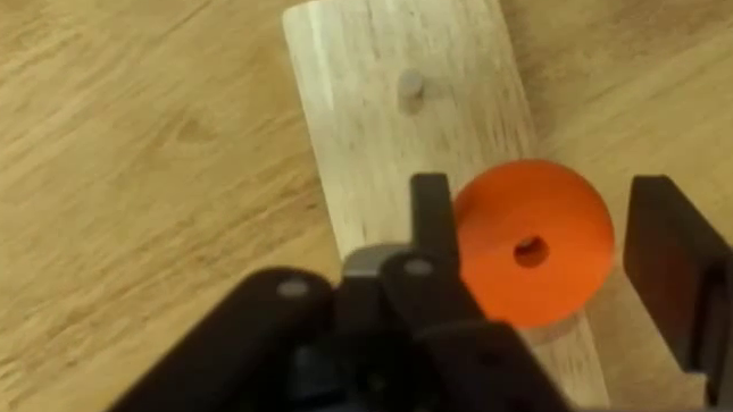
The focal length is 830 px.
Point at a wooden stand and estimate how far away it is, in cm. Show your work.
Pixel: (385, 49)
Edges: (309, 133), (519, 78)
Span in the image = √((519 − 309)² + (133 − 78)²) = 217 px
Real span ≈ 5.4 cm
Depth = focal length × real span ÷ span in the image = 830 × 5.4 ÷ 217 = 20.7 cm
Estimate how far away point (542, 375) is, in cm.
9.4
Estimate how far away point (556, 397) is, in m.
0.090
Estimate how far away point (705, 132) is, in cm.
21.8
